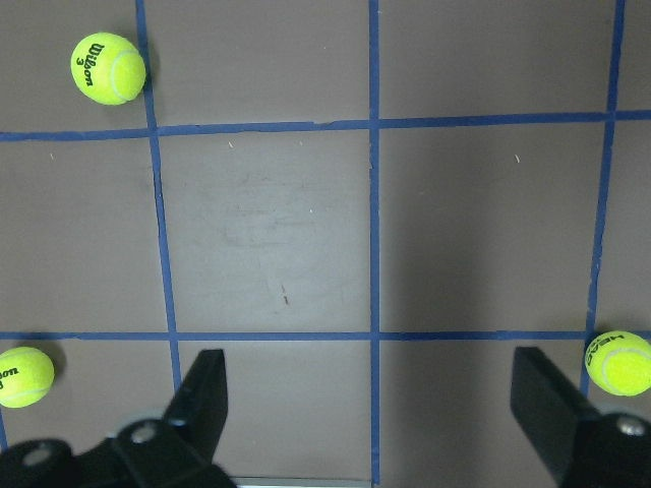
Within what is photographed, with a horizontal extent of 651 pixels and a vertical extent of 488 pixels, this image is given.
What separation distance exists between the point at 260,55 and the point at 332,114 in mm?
95

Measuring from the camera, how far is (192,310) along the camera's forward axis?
55.9 centimetres

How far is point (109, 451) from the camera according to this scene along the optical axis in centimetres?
9.5

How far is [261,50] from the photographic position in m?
0.491

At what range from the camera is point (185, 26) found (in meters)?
0.490

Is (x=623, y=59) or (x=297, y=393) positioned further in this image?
(x=297, y=393)

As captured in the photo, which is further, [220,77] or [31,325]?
[31,325]

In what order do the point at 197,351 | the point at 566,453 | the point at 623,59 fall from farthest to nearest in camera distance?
the point at 197,351 → the point at 623,59 → the point at 566,453

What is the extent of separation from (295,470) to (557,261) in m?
0.403

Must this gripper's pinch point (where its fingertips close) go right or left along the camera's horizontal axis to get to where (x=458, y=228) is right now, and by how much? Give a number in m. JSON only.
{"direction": "right", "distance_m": 0.124}

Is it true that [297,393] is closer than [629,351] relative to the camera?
No

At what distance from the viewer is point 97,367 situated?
1.917 ft

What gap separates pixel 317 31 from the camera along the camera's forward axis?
483 millimetres

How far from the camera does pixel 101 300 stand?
564 mm

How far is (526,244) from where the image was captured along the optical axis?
0.517m

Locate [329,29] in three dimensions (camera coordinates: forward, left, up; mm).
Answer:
(482, 5, 215)

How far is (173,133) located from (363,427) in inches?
16.04

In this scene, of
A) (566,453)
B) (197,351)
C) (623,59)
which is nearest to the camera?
(566,453)

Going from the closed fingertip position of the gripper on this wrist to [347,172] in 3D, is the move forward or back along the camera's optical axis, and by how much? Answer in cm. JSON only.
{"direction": "forward", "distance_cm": 35.4}

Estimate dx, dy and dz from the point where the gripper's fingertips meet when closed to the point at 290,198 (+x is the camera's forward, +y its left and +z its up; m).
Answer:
(0.364, 0.059, 0.086)

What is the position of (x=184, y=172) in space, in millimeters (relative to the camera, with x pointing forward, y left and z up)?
(524, 164, 77)

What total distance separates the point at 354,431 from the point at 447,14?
0.478m

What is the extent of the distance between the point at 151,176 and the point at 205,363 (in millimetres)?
442

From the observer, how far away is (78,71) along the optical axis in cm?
44.9

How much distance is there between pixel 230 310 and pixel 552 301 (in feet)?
1.200

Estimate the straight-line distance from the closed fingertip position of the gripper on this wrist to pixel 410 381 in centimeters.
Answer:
42.9

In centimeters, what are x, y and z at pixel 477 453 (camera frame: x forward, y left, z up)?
(57.7, -17.5, -25.7)
